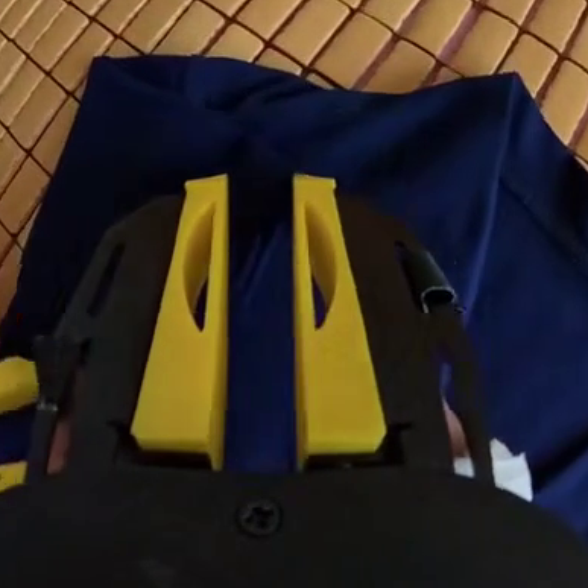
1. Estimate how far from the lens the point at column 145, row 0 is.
That's 17.1 centimeters.
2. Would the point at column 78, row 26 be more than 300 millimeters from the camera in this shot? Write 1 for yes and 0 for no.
0
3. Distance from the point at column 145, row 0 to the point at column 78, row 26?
I'd say 4.1 centimeters.
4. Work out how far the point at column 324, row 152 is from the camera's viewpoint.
Looks like 16.2 centimeters.
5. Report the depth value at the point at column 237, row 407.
Looks like 17.3 centimeters.
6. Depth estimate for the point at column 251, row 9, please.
Around 16.5 centimeters.
